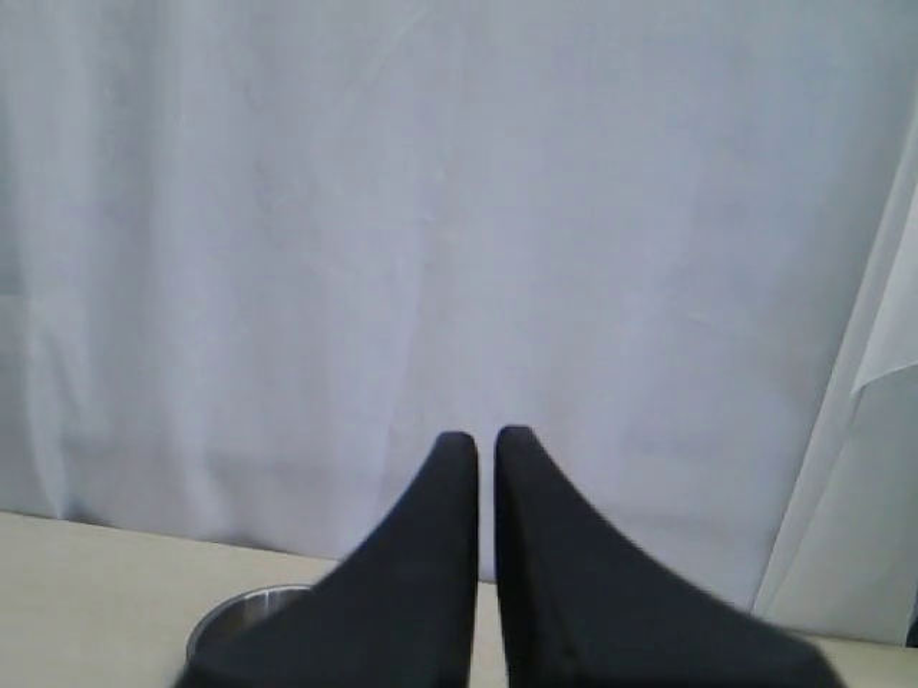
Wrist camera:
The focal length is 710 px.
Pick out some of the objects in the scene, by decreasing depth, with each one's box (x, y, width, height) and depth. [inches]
white curtain: [0, 0, 918, 641], 32.3 in
silver metal bowl: [186, 585, 124, 74], 28.9 in

